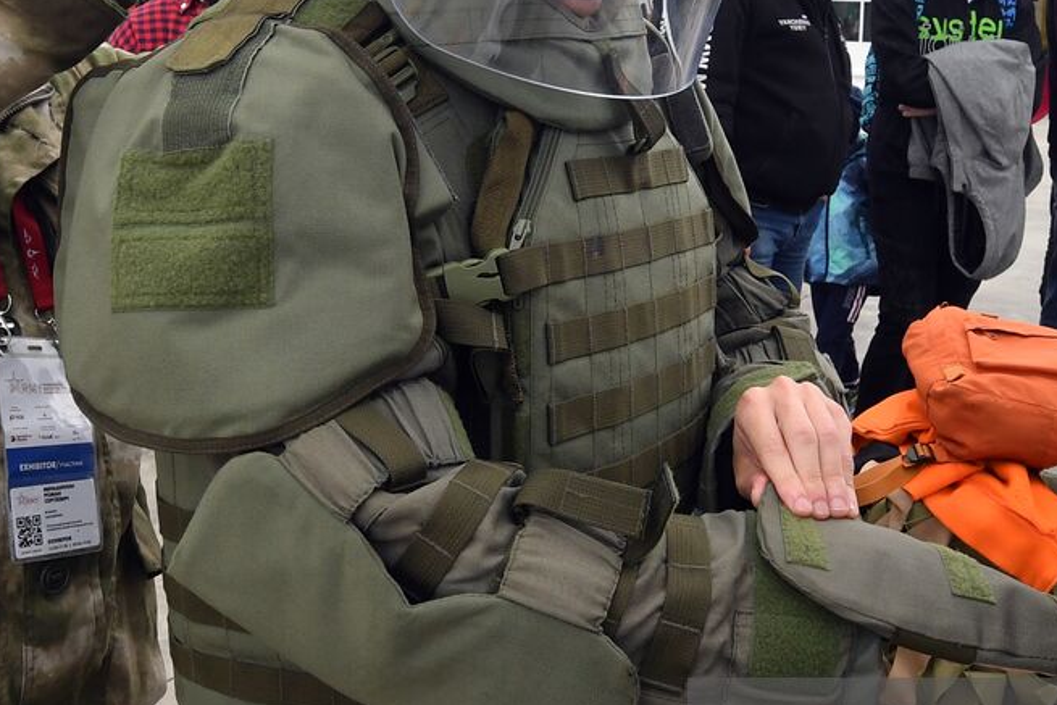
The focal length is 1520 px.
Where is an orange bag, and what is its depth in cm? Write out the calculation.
Position in the image: (999, 433)
Edge pixels: (949, 529), (1054, 329)
Apparent size = sqrt((1054 - 949)^2 + (529 - 329)^2) = 226 px
Real size: about 21.1 cm
Distance from the camera = focal length * real size / apparent size = 1520 * 21.1 / 226 = 141.9 cm
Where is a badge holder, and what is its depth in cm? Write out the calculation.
Position in the image: (37, 421)
Edge pixels: (15, 199), (60, 554)
Apparent size = sqrt((60 - 15)^2 + (554 - 199)^2) = 358 px
Real size: about 28.7 cm
Distance from the camera = focal length * real size / apparent size = 1520 * 28.7 / 358 = 121.9 cm
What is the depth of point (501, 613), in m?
0.845
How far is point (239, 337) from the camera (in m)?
0.859
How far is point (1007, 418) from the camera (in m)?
1.405
